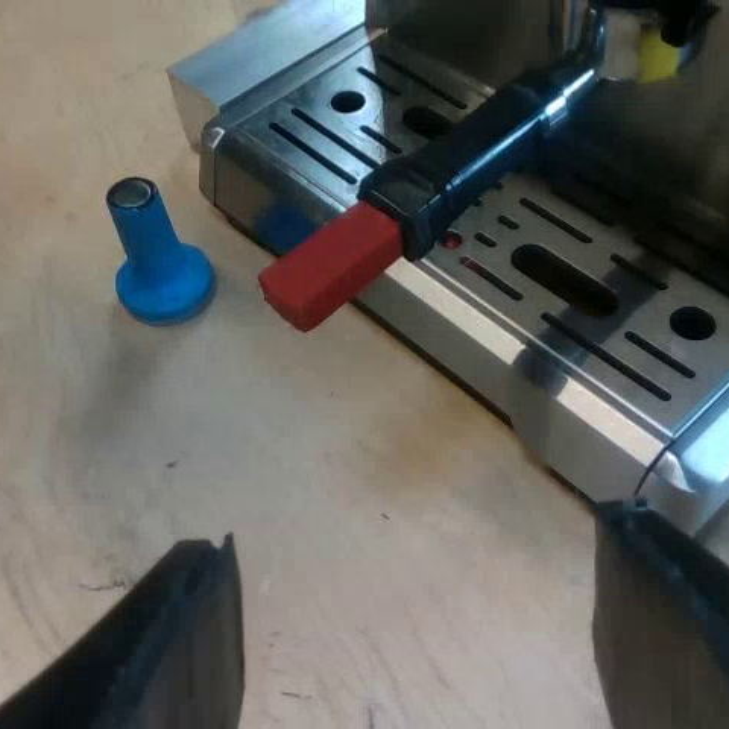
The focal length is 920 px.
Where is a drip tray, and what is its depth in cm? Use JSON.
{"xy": [577, 296], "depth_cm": 41.6}
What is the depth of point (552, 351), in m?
0.392
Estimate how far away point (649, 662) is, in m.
0.107
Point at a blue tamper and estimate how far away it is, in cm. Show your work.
Location: (164, 277)
Opposite edges: (106, 199), (190, 318)
Apparent size = √((190 - 106)² + (318 - 199)²) = 146 px
Real size ≈ 7.4 cm
Depth = focal length · real size / apparent size = 920 · 7.4 / 146 = 46.6 cm
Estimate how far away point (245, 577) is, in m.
0.399
